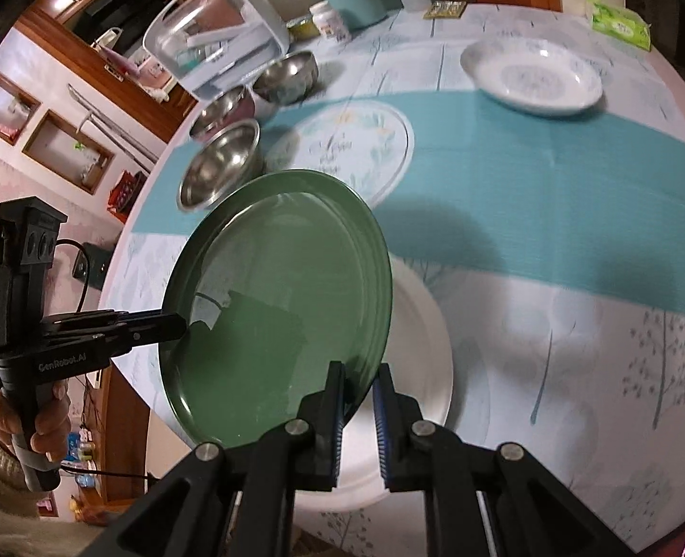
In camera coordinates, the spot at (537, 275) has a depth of eighteen centimetres.
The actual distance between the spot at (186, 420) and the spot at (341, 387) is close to fourteen centimetres.
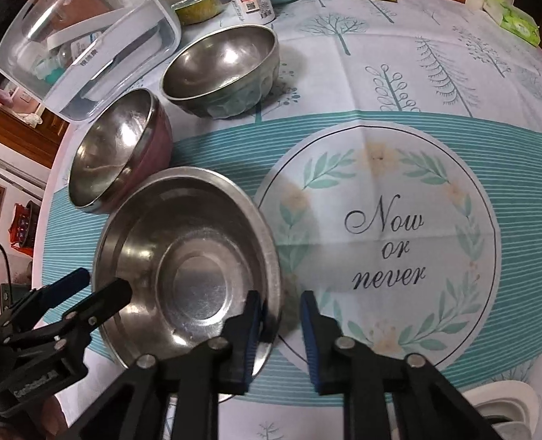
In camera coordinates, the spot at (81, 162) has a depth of seventeen centimetres.
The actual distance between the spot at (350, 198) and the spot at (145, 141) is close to fifteen centimetres.
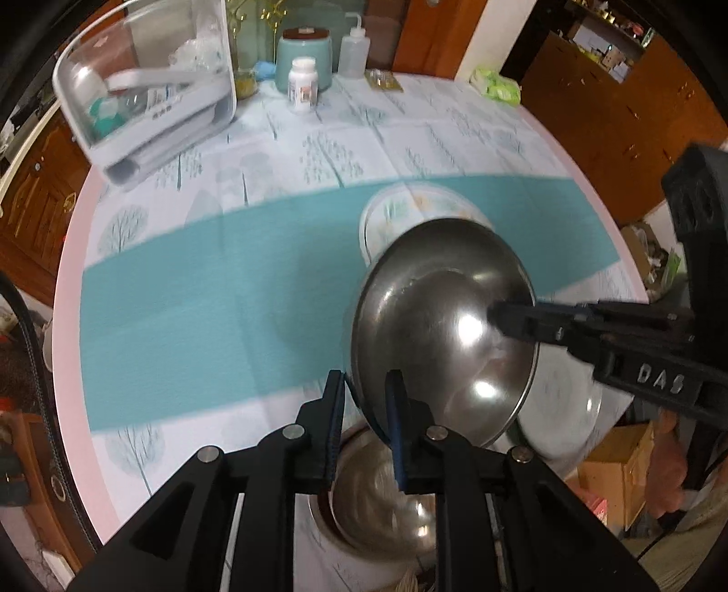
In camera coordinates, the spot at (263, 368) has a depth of twenty-six centimetres.
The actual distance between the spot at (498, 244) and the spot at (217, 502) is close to seventeen centimetres.
